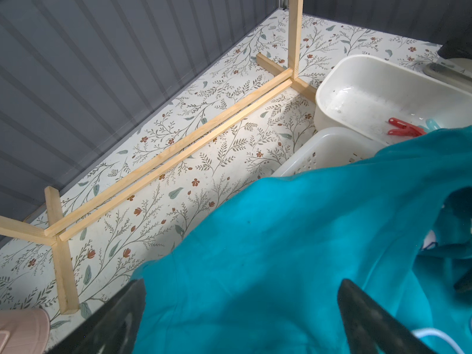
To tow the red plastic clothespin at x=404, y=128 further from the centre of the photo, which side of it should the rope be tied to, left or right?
right
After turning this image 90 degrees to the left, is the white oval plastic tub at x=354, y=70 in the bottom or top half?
top
